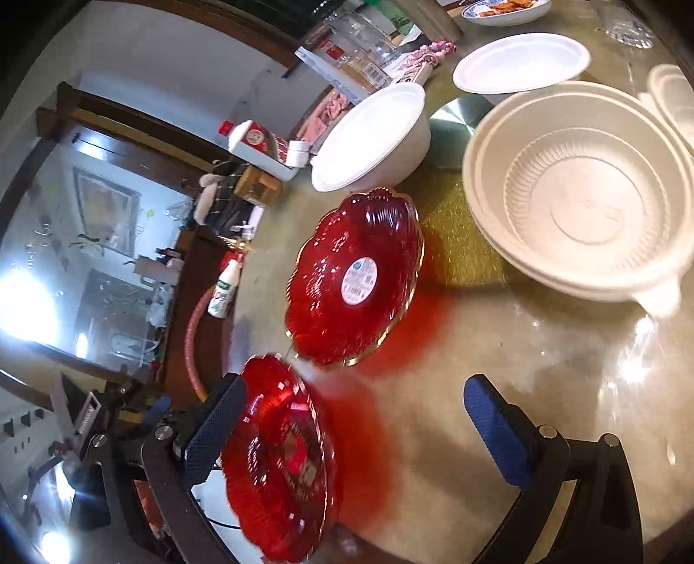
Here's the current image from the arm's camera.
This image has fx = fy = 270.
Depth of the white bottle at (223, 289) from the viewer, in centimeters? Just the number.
57.2

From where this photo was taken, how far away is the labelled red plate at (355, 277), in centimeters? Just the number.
24.3

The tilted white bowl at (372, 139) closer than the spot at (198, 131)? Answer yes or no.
yes

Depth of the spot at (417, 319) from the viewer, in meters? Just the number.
0.223

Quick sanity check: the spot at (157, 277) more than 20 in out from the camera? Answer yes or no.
yes

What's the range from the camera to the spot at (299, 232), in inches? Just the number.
16.8

